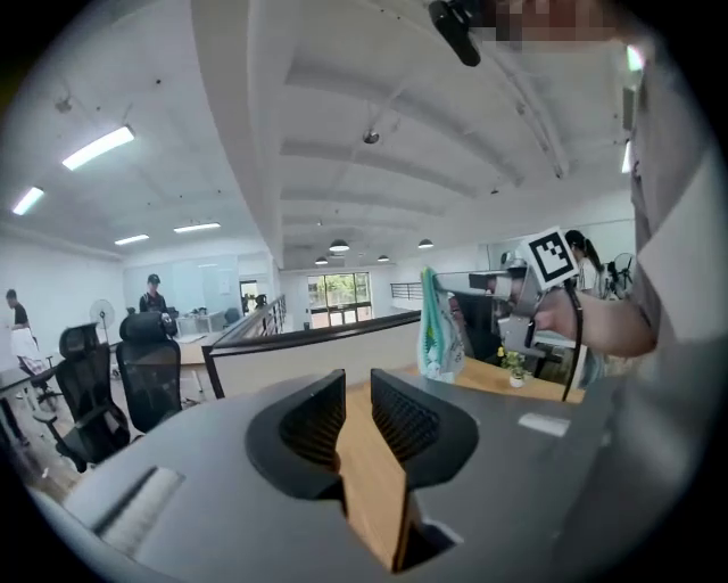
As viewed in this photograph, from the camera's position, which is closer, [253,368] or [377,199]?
[253,368]

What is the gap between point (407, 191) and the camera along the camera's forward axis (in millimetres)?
4550

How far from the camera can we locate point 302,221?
215.48 inches

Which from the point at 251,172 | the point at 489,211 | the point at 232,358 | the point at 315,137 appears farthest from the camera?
the point at 489,211

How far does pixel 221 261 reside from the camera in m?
4.190

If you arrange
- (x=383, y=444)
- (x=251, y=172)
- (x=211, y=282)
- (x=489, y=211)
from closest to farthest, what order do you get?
(x=383, y=444)
(x=251, y=172)
(x=211, y=282)
(x=489, y=211)

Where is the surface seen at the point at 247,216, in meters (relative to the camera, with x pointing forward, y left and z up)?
(4.385, 3.365, 2.141)

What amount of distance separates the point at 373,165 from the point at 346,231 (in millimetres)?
3505

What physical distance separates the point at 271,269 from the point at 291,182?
2.480 metres

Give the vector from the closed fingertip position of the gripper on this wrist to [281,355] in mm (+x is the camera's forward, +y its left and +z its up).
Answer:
(542, 334, -229)

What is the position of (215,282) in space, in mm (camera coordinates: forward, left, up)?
(4085, 4152, 154)

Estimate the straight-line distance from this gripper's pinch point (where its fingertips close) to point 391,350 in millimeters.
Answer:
822

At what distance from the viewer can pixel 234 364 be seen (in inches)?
22.62

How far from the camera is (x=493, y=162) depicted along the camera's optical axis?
279.1 centimetres

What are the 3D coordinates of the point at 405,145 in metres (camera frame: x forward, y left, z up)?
(2.790, -0.914, 2.873)

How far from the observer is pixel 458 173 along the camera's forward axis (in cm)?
364.7

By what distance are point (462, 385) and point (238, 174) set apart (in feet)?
6.588

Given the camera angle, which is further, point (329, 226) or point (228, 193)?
point (329, 226)

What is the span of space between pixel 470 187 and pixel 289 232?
648.4 cm

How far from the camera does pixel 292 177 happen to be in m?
3.336

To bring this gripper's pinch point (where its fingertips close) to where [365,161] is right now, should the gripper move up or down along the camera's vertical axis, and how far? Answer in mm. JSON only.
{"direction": "up", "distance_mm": 2778}

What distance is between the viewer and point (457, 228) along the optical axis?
580.2 centimetres

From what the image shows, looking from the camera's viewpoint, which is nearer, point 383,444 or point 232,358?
point 383,444

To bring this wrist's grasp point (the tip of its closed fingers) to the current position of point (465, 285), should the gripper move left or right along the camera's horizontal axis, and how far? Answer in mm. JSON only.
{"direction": "right", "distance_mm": 131}

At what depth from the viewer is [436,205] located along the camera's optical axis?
17.936ft

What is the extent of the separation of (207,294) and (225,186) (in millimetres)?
2981

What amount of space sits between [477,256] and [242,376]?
7.118 m
